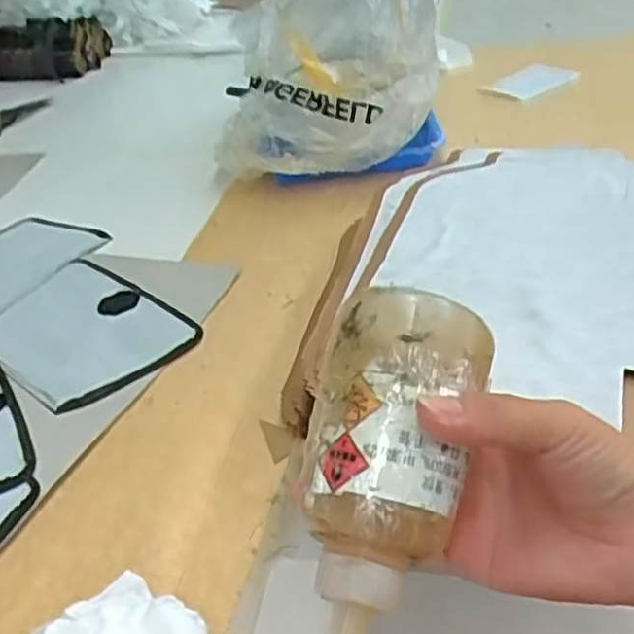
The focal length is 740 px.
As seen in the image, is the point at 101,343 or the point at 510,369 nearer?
the point at 510,369

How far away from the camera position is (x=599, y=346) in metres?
0.456

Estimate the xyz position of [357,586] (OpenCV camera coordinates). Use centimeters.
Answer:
(1.4, 9.4, 25.6)

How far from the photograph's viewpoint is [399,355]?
27.1cm

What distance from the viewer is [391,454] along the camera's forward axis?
0.845 ft

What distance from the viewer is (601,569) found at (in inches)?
10.58

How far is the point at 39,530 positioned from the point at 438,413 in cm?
32.2

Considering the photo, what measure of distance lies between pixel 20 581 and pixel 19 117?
869 mm

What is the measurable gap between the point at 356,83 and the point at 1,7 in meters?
0.914

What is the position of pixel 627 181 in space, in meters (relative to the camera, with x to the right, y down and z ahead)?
(0.254, -0.111, 0.600)

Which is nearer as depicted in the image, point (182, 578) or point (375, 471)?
point (375, 471)

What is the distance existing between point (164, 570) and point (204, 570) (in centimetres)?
2.4

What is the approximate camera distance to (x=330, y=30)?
896 millimetres

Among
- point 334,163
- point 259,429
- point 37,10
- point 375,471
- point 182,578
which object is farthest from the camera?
point 37,10

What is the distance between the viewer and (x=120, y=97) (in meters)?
1.143

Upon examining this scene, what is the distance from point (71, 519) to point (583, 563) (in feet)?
1.081

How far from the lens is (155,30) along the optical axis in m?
1.343

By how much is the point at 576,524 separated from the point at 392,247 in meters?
0.341

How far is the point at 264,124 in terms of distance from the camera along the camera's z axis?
0.802m

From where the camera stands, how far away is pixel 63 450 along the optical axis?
1.717ft

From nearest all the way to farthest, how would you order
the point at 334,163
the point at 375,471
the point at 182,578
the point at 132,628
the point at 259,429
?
1. the point at 375,471
2. the point at 132,628
3. the point at 182,578
4. the point at 259,429
5. the point at 334,163

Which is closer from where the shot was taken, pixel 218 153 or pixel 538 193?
pixel 538 193

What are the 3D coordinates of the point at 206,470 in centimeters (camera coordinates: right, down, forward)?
(-7.4, 10.4, 50.4)
